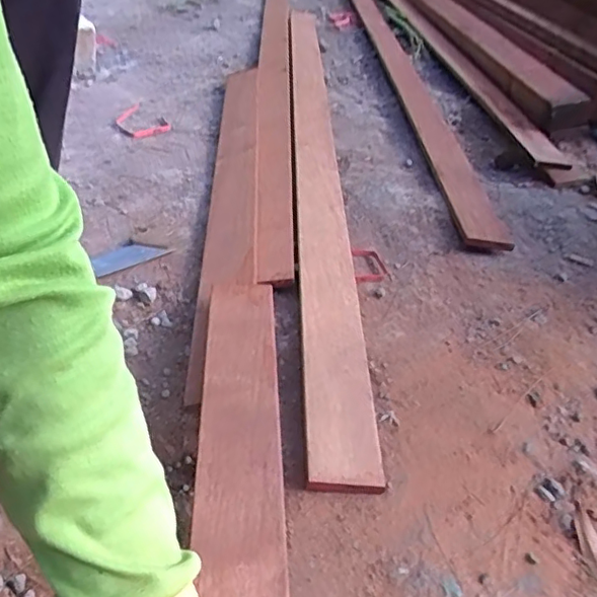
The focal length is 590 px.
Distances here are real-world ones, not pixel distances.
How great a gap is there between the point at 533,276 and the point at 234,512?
0.554 m

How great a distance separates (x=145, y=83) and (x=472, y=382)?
3.182 ft

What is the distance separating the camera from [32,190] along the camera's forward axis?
25.2cm

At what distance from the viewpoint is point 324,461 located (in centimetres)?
48.6

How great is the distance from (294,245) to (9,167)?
0.513 meters

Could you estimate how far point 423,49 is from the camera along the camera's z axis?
1.581m

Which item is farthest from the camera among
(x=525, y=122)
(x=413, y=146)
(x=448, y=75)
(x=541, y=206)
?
(x=448, y=75)

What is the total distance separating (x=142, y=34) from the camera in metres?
1.497

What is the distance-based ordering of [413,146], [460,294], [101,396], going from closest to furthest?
[101,396], [460,294], [413,146]

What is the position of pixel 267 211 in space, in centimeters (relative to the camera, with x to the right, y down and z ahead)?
(-4.3, -11.7, 79.8)

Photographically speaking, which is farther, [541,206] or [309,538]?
[541,206]

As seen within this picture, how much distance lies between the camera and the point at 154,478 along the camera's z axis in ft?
0.958

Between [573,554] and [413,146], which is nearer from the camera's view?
[573,554]

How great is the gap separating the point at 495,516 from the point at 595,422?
17.5cm

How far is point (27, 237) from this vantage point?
253mm

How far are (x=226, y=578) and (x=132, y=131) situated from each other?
0.834 metres

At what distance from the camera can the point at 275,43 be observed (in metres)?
1.488

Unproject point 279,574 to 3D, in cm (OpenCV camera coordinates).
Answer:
(-1.2, 17.7, 37.2)

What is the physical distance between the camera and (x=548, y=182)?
1.019 meters

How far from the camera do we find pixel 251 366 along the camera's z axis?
527 mm

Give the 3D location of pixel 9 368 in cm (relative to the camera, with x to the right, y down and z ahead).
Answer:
(-13.1, 3.2, 26.0)

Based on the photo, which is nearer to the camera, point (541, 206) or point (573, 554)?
point (573, 554)

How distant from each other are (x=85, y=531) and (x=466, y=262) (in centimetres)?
62.5
